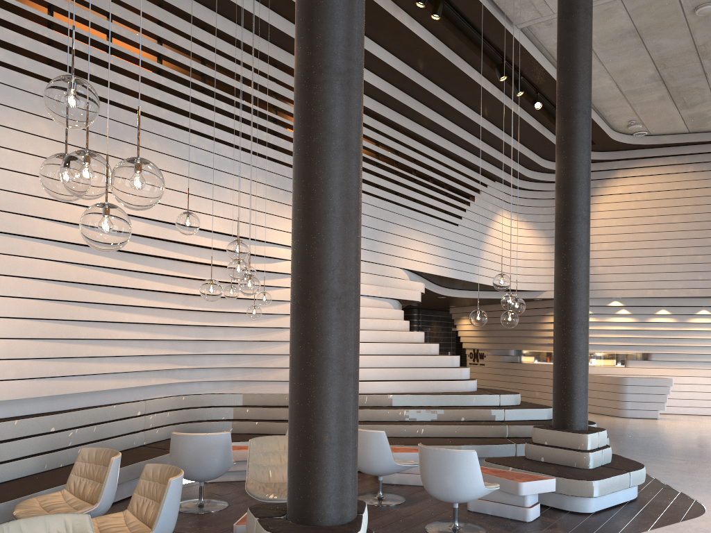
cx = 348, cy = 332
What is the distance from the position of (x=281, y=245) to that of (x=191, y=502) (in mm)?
3552

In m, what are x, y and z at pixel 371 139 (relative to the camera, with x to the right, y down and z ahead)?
(0.36, -3.10, 9.79)

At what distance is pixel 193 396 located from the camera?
7.96 metres

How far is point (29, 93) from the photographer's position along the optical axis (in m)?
5.36

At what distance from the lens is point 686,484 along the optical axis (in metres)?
7.27

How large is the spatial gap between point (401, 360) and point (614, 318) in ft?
25.3

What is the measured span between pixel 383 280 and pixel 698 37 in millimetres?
5784

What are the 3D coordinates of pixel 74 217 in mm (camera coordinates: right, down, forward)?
(-2556, -1075, 5715)

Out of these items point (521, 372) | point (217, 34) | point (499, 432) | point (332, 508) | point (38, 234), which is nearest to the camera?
point (332, 508)

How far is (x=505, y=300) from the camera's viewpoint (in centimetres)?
567

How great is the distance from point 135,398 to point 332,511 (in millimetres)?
4625

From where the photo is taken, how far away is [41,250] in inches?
217

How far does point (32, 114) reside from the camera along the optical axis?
5.39m

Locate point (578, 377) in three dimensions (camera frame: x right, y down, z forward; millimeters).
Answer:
(2498, 484, 6659)

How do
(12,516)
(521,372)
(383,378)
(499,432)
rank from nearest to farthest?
(12,516), (499,432), (383,378), (521,372)

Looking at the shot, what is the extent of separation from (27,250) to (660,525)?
245 inches

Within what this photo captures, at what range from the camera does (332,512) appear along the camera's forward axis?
10.2 ft

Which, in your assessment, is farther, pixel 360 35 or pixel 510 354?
pixel 510 354

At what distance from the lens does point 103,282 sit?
6.10 m

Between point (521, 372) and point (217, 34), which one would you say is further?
point (521, 372)

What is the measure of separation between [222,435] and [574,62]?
5.46 m

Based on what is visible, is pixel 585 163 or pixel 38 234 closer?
pixel 38 234

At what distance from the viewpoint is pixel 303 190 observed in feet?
10.4
